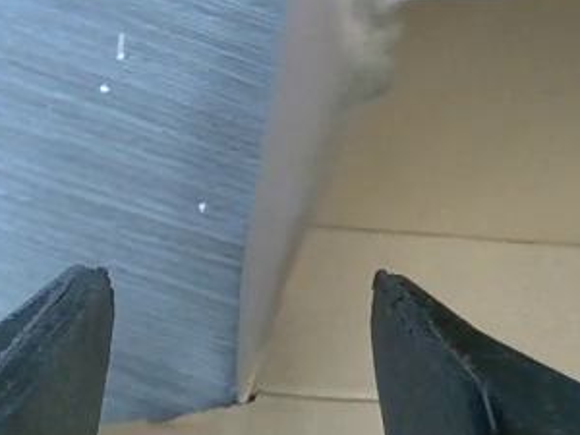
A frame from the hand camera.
**Question:** How long would a straight line from the surface at 569,387 to the surface at 176,381 be (centimetres)?
**Answer:** 16.6

**Question:** Out of the surface at 478,261 and the surface at 20,410, which one is the farther away?
**Answer:** surface at 478,261

**Question:** the depth at the surface at 14,377 (centimetres)?
**Answer:** 9.1

**Question:** Is the surface at 279,51 more distant from the camera than 60 cm?
**Answer:** No

**Question:** What is the depth value of the surface at 569,387 (centimetres)?
**Answer:** 9.1

**Question:** In this picture, how far from the camera is the surface at 176,381 (centimetres)?
**Answer:** 23.9

**Question:** Depth reading at the surface at 109,122 (centimetres)?
**Answer:** 26.1

**Question:** Tell me the distance between the surface at 109,122 and the surface at 279,51. Use centimetres.
**Answer:** 6.7

